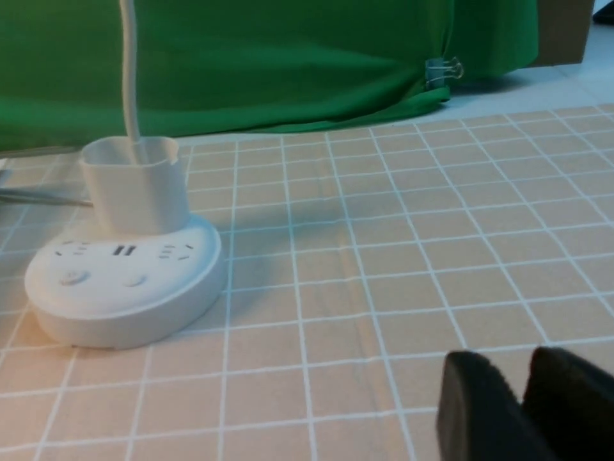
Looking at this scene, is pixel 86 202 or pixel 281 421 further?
pixel 86 202

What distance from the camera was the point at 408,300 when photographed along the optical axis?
38.7cm

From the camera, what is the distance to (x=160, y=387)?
33.4cm

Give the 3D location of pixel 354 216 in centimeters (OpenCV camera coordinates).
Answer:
(3.9, -1.2, 48.0)

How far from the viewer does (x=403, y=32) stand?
24.03 inches

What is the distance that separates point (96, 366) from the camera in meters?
0.351

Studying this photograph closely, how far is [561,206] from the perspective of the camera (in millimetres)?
471

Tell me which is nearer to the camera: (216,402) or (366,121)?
(216,402)

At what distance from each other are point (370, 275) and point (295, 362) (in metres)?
0.096

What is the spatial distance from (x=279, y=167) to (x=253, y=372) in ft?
0.879

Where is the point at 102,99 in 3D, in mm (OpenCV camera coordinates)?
(-215, -137, 609)

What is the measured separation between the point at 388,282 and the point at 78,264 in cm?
21.2

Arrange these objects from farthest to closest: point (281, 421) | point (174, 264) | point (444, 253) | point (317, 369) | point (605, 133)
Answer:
1. point (605, 133)
2. point (444, 253)
3. point (174, 264)
4. point (317, 369)
5. point (281, 421)

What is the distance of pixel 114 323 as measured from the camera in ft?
1.151

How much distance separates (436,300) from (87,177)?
0.826 feet

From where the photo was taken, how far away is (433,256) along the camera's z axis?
426mm

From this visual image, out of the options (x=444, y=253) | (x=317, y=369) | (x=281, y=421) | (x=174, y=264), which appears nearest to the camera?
(x=281, y=421)

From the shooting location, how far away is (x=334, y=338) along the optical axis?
0.361 meters

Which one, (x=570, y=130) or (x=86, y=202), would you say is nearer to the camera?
(x=86, y=202)

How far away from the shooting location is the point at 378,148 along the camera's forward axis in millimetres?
584

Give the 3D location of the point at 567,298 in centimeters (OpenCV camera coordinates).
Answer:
(16.8, 4.4, 37.8)

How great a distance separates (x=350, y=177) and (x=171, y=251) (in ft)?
0.672

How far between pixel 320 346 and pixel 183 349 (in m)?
0.086
